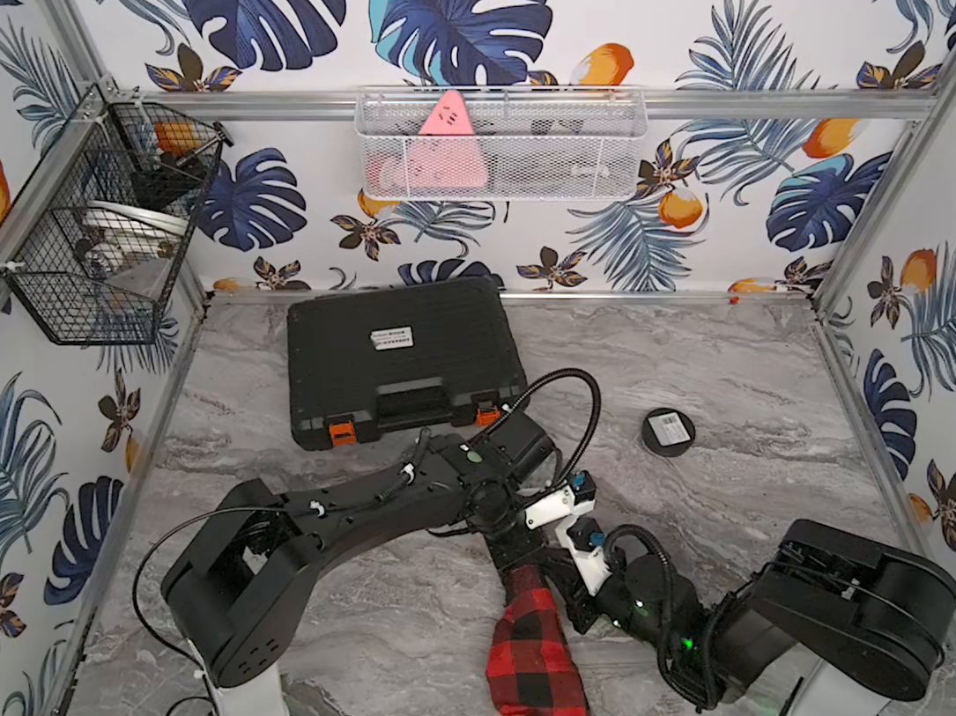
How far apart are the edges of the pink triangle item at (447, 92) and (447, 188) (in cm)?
13.1
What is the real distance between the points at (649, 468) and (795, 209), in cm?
52.3
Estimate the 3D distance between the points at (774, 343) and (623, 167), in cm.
48.6
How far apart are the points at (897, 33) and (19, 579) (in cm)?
133.8
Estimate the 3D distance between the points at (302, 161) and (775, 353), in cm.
87.2
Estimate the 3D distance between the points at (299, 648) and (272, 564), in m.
0.450
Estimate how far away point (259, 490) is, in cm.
50.4
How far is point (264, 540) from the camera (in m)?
0.518
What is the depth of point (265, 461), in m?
1.020
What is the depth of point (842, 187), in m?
1.091
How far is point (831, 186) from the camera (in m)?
1.089
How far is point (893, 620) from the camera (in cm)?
47.4
